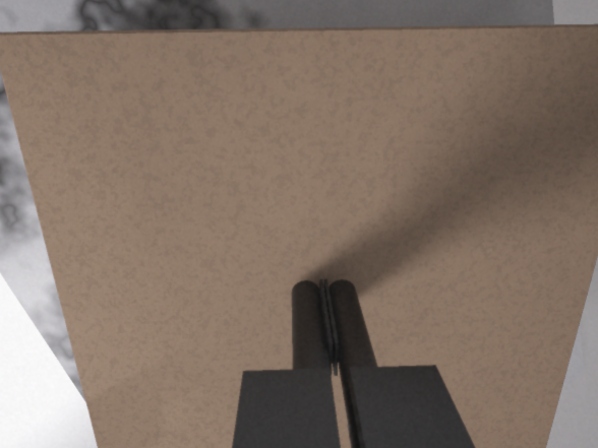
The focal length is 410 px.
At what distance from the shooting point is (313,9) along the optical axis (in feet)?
0.567

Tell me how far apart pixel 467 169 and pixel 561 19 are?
0.110 meters

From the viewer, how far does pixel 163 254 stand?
132mm

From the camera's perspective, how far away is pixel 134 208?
0.126 m

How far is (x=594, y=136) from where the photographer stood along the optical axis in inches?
4.81

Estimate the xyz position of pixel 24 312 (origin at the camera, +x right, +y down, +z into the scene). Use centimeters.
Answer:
(-14.8, 4.8, 22.4)

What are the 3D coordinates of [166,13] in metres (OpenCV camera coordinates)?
(-0.055, -0.088, 0.172)

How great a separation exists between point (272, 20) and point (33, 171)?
0.110m

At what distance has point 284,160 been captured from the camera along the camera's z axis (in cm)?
12.2

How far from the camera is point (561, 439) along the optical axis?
0.270 m

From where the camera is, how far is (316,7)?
0.566 ft

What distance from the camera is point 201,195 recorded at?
4.94 inches

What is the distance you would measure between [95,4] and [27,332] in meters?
0.174
